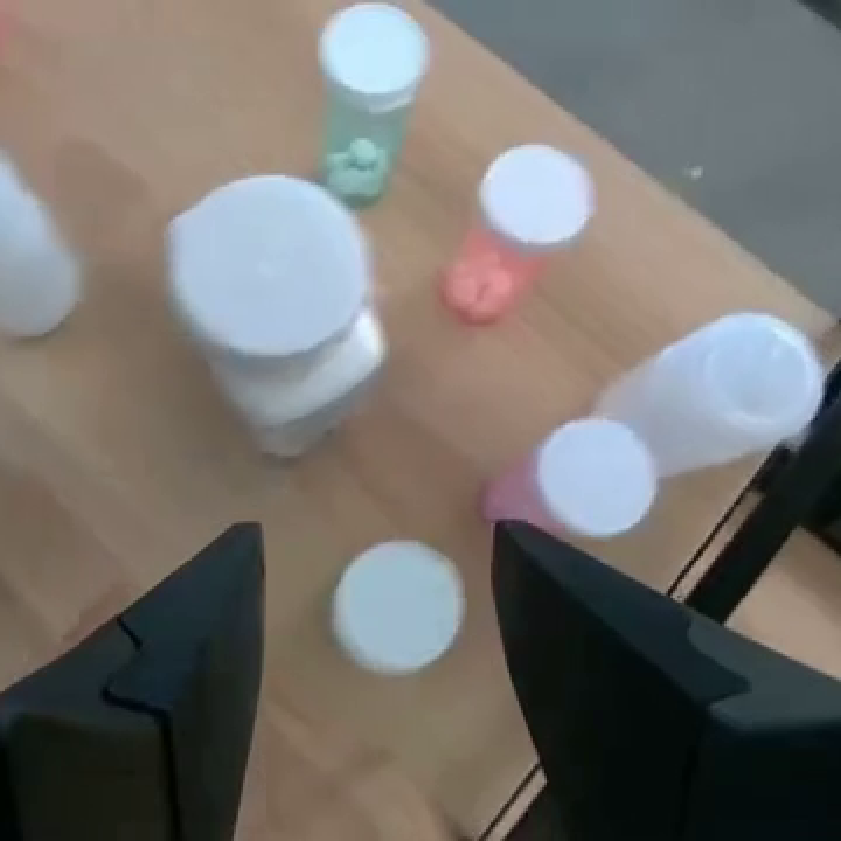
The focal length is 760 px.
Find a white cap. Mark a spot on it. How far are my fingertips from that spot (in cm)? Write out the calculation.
Where the fingertips would meet: pixel (393, 551), depth ≈ 10.9 cm
White cap: pixel (400, 594), depth ≈ 15.9 cm
Forward = object depth − fingertip depth = 15.9 − 10.9 = 5.0 cm
Right of the fingertips ≈ 0.6 cm
Down from the fingertips ≈ 1.8 cm
Straight-line distance = √(forward² + right² + down²) = √(5.0² + 0.6² + 1.8²) = 5.3 cm
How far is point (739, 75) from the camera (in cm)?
139.6
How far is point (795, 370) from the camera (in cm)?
17.3
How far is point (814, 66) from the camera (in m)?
1.41
